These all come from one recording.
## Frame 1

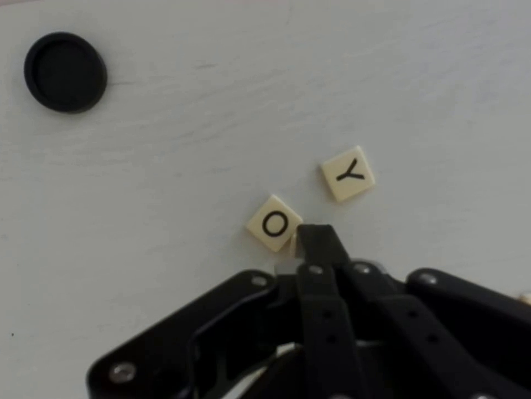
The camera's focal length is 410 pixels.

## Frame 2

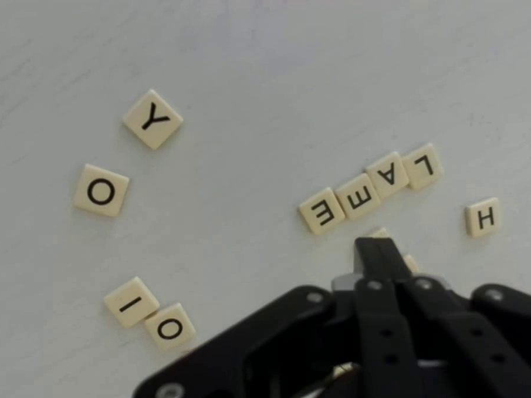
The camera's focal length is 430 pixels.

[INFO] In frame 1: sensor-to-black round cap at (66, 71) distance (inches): 6.6
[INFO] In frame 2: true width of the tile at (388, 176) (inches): 0.7
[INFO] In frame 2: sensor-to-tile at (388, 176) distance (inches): 8.6
